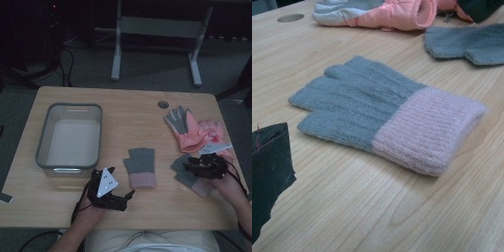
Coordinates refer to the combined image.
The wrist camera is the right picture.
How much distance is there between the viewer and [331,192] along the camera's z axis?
0.472 feet

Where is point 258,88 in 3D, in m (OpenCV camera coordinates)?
(-0.126, -0.039, 0.244)

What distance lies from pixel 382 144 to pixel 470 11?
17.1cm

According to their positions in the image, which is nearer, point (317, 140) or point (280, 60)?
point (317, 140)

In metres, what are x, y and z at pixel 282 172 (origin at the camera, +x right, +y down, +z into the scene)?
(-0.036, 0.018, 0.086)

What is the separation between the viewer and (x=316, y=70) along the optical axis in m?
0.266

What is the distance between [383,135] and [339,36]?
0.234 meters

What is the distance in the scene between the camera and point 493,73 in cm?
23.6

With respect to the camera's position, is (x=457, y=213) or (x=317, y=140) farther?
(x=317, y=140)

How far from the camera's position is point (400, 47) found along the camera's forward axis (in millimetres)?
300

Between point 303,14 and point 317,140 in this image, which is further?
point 303,14

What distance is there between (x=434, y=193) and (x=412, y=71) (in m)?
0.149

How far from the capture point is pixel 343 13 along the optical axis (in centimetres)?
34.9

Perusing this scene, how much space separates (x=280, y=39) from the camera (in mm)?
347

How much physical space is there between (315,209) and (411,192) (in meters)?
0.058

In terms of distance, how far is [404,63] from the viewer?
0.872ft

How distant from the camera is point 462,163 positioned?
155mm
